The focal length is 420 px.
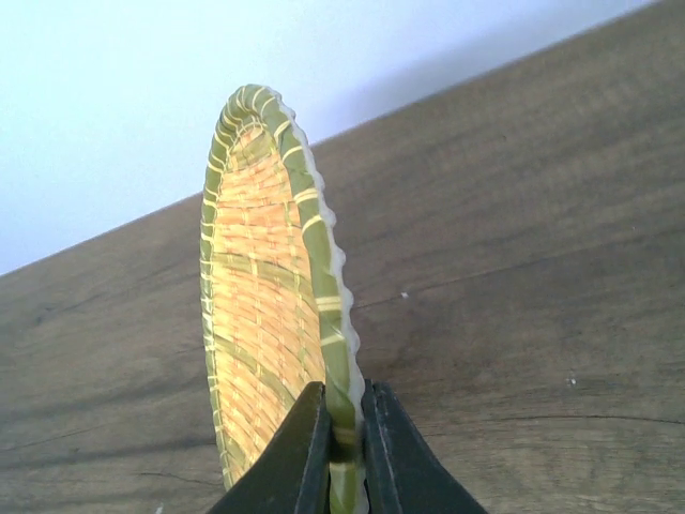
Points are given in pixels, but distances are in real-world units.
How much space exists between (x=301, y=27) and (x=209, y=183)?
0.525ft

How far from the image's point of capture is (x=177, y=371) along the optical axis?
1.086 feet

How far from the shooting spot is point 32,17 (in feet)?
0.902

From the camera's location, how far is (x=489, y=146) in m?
0.287

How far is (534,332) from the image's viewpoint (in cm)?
22.1

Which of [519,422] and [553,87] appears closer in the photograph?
[519,422]

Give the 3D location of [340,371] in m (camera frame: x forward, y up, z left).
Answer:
(0.081, -0.022, 0.000)

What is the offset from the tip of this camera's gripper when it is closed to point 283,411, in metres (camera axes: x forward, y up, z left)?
(0.065, -0.025, 0.024)

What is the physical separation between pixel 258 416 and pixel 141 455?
19.1cm

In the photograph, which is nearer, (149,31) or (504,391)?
(504,391)

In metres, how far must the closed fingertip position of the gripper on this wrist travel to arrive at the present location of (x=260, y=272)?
0.086

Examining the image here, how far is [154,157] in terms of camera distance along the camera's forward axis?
38.7 cm

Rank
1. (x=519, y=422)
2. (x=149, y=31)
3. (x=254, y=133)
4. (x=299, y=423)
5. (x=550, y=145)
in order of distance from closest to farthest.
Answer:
(x=299, y=423) < (x=254, y=133) < (x=519, y=422) < (x=550, y=145) < (x=149, y=31)

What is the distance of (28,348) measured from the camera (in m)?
0.451

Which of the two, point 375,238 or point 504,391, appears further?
point 375,238

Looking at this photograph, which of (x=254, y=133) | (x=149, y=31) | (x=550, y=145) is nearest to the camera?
(x=254, y=133)

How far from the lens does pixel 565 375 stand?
206mm

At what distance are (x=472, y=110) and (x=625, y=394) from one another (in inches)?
8.30

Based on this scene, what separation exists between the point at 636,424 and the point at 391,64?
0.272m

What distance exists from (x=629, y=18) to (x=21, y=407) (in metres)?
0.610

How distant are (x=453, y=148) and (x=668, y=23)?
0.494 feet

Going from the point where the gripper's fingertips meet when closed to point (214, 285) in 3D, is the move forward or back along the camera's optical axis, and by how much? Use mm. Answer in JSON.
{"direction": "forward", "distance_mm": 114}

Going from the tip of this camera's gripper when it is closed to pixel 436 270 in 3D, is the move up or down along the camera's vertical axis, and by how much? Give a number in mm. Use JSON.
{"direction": "up", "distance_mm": 26}

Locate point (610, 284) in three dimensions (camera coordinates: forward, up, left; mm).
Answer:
(214, -14, -140)

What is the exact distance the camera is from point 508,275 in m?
0.241

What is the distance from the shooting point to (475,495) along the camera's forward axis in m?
0.201

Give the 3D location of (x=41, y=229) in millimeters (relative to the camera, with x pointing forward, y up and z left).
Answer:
(478, 32, 347)
